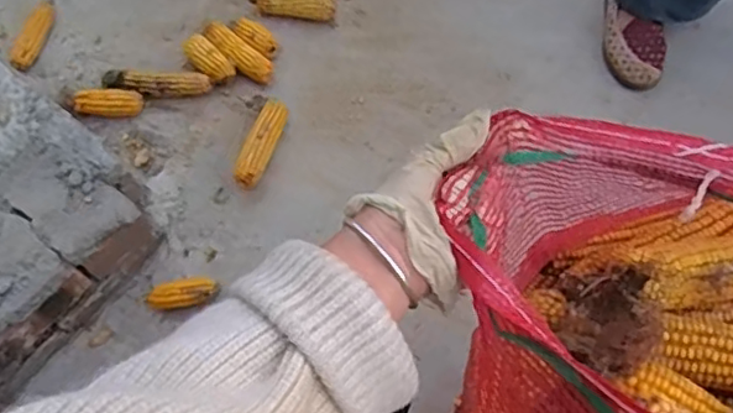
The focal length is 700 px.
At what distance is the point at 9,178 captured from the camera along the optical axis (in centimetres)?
106.4

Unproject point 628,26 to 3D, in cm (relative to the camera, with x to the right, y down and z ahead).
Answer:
(44.6, -30.6, 119.7)

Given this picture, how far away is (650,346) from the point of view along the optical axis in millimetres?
433

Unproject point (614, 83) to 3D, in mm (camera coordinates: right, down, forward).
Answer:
(425, -210, 1201)

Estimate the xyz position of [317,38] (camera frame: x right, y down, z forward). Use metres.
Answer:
(-0.092, -0.311, 1.307)

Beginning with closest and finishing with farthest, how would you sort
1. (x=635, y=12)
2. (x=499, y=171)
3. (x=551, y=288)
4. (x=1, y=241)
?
(x=499, y=171)
(x=551, y=288)
(x=1, y=241)
(x=635, y=12)

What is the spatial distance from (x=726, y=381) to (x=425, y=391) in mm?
565

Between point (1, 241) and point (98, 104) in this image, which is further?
point (98, 104)

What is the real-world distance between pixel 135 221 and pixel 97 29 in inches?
21.55

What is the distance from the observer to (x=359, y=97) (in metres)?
1.219

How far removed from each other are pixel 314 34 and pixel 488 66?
33.0 cm

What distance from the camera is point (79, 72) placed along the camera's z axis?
1.323 metres

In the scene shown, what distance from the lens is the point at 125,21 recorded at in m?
1.368

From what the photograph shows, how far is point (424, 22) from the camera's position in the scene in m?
1.307

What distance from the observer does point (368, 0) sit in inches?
53.48

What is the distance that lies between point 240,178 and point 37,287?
327 millimetres

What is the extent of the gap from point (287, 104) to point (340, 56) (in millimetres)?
141

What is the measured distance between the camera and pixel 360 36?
1302 mm

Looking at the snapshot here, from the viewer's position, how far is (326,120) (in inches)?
47.30

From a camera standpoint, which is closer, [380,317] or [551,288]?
[380,317]

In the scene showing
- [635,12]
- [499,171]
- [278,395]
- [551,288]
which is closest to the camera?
[278,395]

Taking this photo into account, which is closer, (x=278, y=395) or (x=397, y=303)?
(x=278, y=395)

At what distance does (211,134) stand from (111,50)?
1.048 feet
